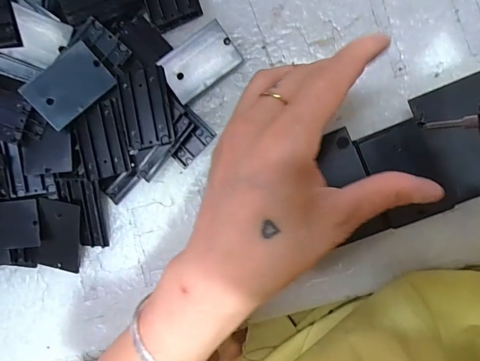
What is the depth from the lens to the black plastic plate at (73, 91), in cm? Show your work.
Opposite edges: (37, 111), (98, 60)
Actual size parallel to the image plane ≈ 5.6 cm
Size in the image = √((98 − 37)² + (111 − 60)²) = 80 px
Focal length ≈ 370 px
Distance = focal length × actual size ÷ size in the image = 370 × 5.6 ÷ 80 = 25.9 cm
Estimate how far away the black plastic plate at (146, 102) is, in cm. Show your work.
Opposite edges: (140, 69), (152, 147)
Actual size parallel to the image plane ≈ 5.6 cm
Size in the image = √((152 − 140)² + (147 − 69)²) = 79 px
Distance = focal length × actual size ÷ size in the image = 370 × 5.6 ÷ 79 = 26.2 cm
